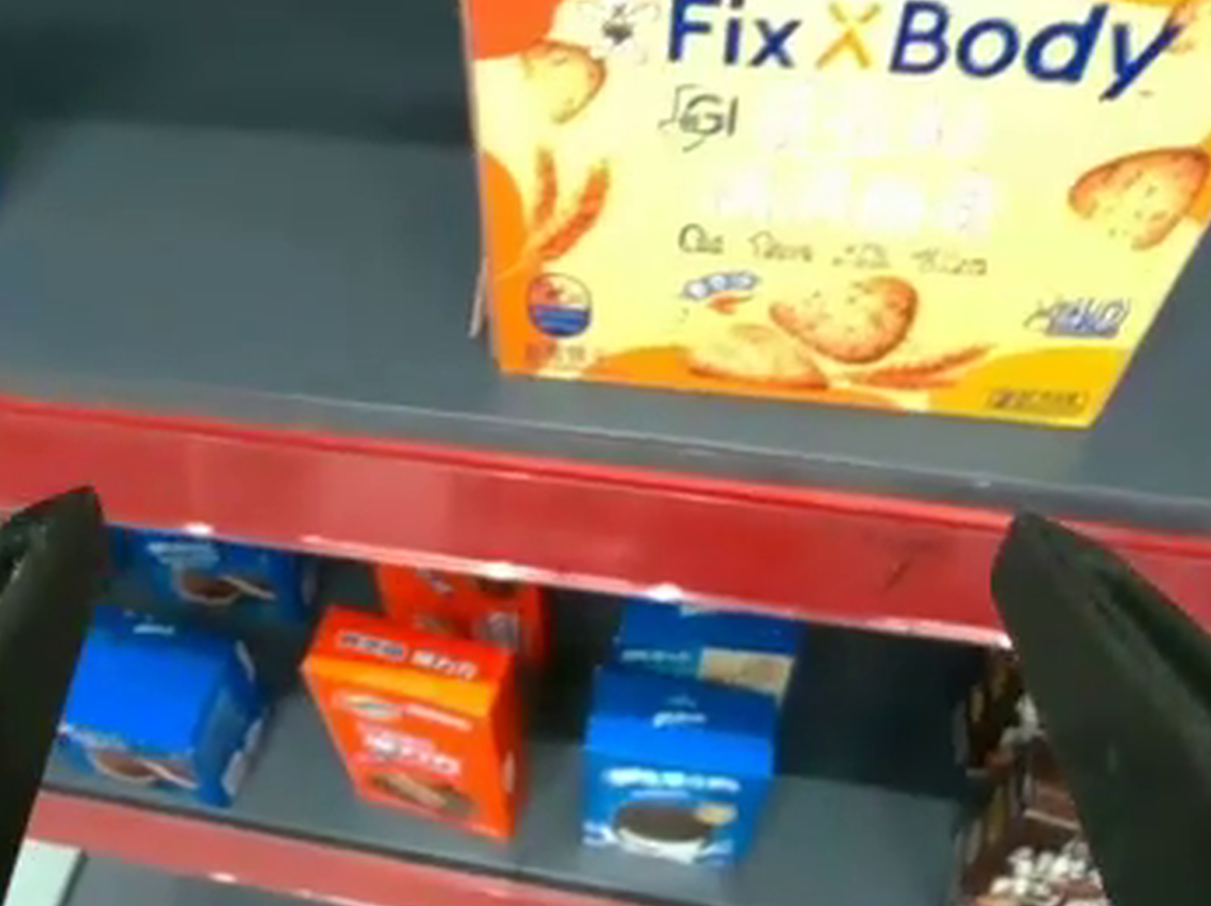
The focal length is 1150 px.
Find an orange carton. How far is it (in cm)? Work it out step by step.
Location: (463, 606)
Edge pixels: (381, 596), (542, 628)
Apparent span = sqrt((542 - 381)^2 + (628 - 596)^2) = 164 px
Real span: about 10.4 cm
Distance from the camera = focal length * real span / apparent span = 1150 * 10.4 / 164 = 72.9 cm
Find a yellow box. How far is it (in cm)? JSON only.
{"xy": [859, 173], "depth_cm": 26.7}
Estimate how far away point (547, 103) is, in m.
0.268
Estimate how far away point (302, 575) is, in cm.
78.8
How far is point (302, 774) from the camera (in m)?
0.748
